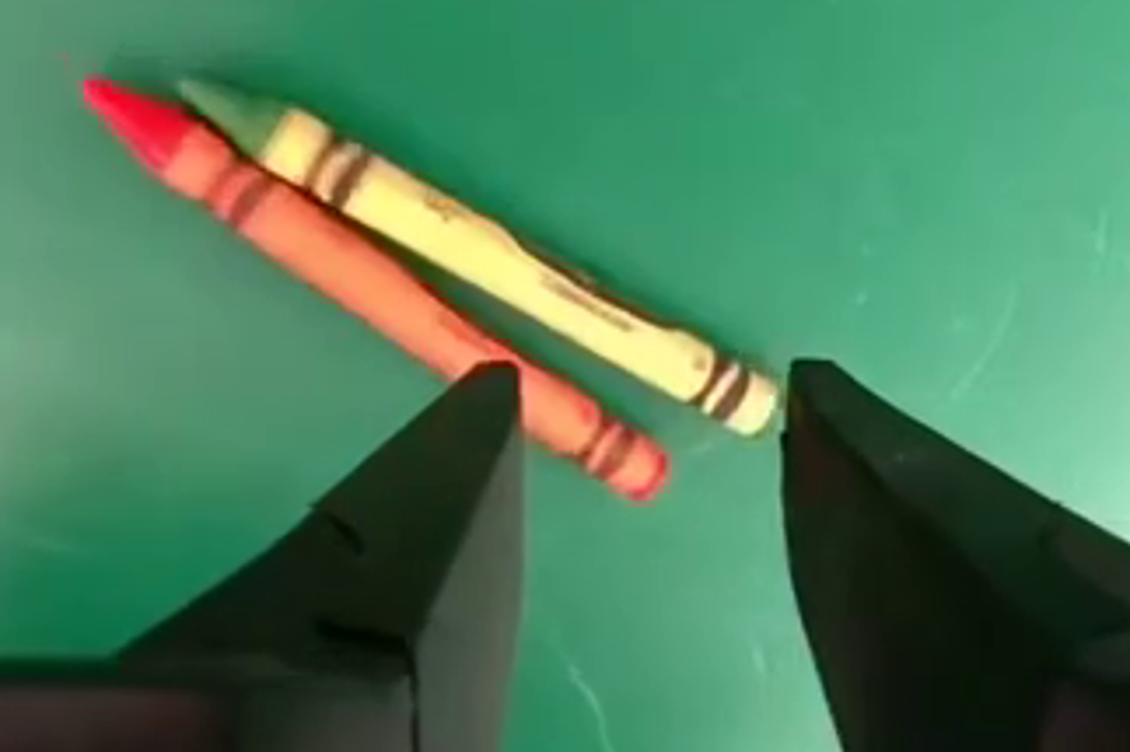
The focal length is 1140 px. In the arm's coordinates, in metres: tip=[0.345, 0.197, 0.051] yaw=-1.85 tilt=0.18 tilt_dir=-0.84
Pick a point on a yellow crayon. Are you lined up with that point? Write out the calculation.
Yellow crayon: pixel (281, 134)
Going straight down, the gripper lands at: (611, 304)
Error right in the picture ≈ -0.042 m
Error up in the picture ≈ 0.023 m
Picture right, in the arm's axes = (cos(yaw), sin(yaw)) = (cos(-1.85), sin(-1.85)) = (-0.276, -0.961)
Picture up, in the arm's axes = (-sin(yaw), cos(yaw)) = (0.961, -0.276)
Move = error right × picture right + error up × picture up = -0.042 × (-0.276, -0.961) + 0.023 × (0.961, -0.276) = (0.034, 0.034) m
Goal = tip + move = (0.345, 0.197) + (0.034, 0.034) = (0.379, 0.231) m
Distance to move = √(0.034² + 0.034²) = 0.048 m
Lined up (within 0.02 m)? 0.048 ≥ 0.02, so no
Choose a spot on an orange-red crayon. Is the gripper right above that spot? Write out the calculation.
Orange-red crayon: pixel (250, 201)
Going straight down, the gripper lands at: (611, 304)
Error right in the picture ≈ -0.046 m
Error up in the picture ≈ 0.015 m
Picture right, in the arm's axes = (cos(yaw), sin(yaw)) = (cos(-1.85), sin(-1.85)) = (-0.276, -0.961)
Picture up, in the arm's axes = (-sin(yaw), cos(yaw)) = (0.961, -0.276)
Move = error right × picture right + error up × picture up = -0.046 × (-0.276, -0.961) + 0.015 × (0.961, -0.276) = (0.027, 0.040) m
Goal = tip + move = (0.345, 0.197) + (0.027, 0.040) = (0.372, 0.237) m
Distance to move = √(0.027² + 0.040²) = 0.048 m
Lined up (within 0.02 m)? 0.048 ≥ 0.02, so no
